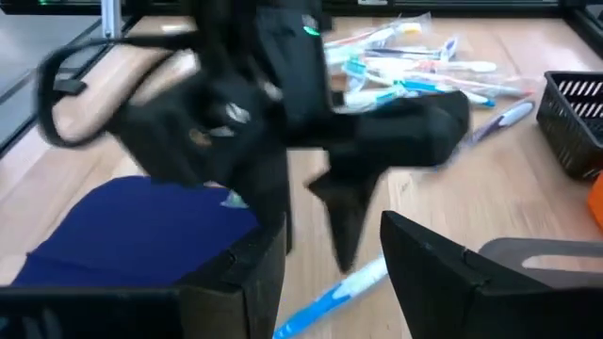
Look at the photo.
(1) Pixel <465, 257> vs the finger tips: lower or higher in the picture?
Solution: Pixel <465, 257> is lower in the picture.
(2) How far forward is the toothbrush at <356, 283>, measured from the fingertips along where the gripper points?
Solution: About 88 mm, forward only.
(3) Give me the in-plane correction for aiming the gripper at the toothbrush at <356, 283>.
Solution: Correction is 30 mm to the right and 104 mm down.
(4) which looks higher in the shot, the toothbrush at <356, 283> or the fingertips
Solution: In the shot, the fingertips appear higher than the toothbrush at <356, 283>.
